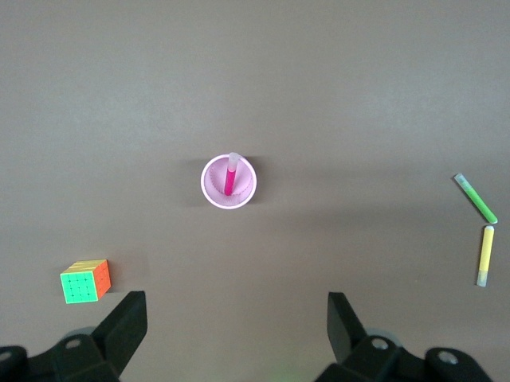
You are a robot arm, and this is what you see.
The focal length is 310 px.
which way to nudge the arm for the pink marker, left or right
Pretty sure it's left.
fingertips—the pink cup distance? No need to be exact.
Distance is 0.45 m.
